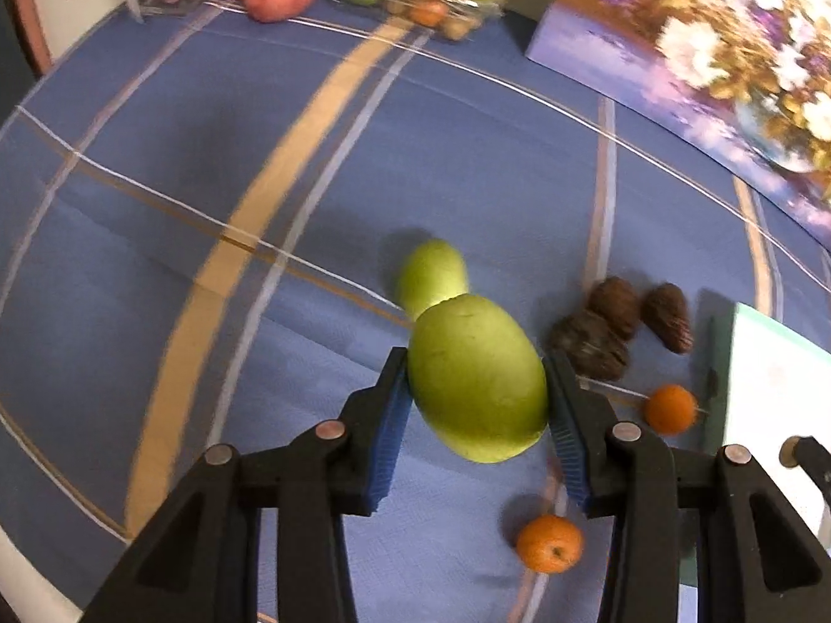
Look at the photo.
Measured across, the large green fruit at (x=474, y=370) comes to 1.4 inches.
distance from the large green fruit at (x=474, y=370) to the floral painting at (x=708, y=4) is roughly 15.8 inches
